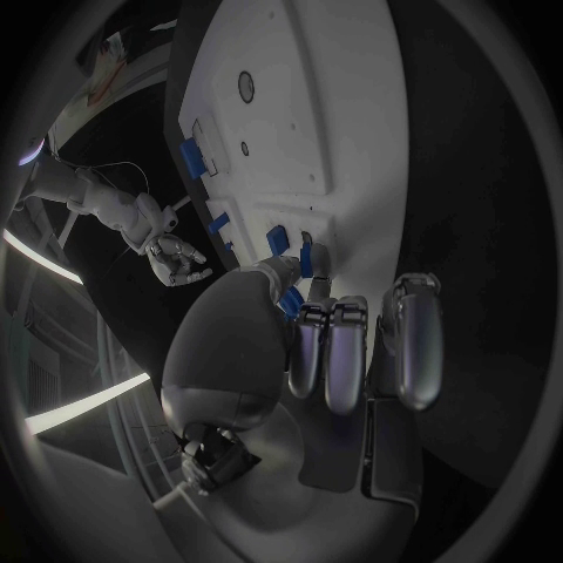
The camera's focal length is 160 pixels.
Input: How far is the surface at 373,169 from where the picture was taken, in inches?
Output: 2.5
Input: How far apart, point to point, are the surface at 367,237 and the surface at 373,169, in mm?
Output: 34
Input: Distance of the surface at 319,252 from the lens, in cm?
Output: 11.2
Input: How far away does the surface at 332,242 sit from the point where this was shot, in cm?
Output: 10.7
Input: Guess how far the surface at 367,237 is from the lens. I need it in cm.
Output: 8.8
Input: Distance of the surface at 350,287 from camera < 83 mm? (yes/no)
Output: No
